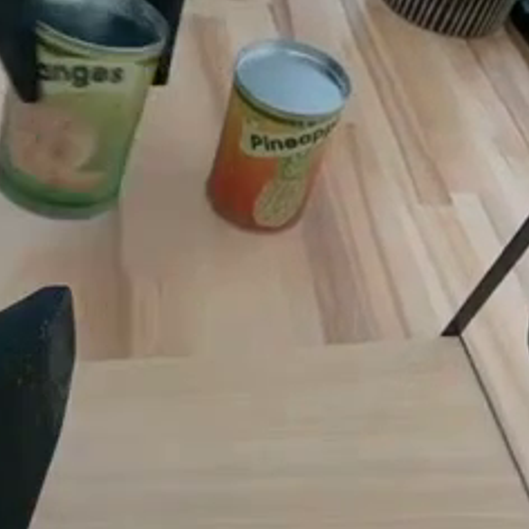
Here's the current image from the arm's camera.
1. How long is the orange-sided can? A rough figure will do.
approximately 12cm
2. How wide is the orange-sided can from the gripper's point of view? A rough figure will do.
approximately 6cm
